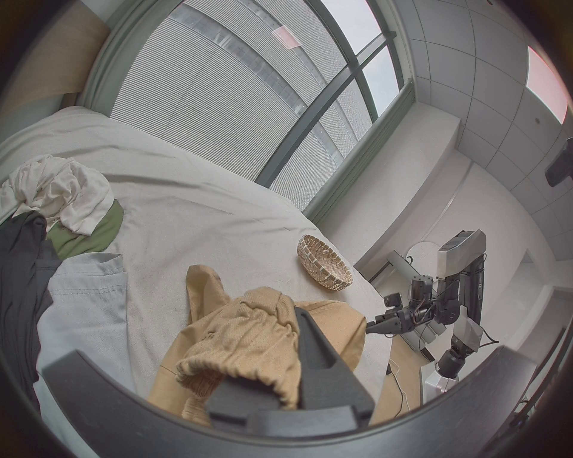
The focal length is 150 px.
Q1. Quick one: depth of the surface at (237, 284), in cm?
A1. It's 32.6 centimetres away.

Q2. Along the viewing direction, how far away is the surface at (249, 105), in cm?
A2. Estimated at 99.1 centimetres.

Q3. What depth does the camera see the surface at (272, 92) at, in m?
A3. Around 0.998 metres.

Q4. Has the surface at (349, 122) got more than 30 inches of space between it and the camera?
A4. yes

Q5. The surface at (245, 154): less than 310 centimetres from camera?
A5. yes

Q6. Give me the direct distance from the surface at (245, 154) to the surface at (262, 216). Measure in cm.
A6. 81.9 centimetres or so.

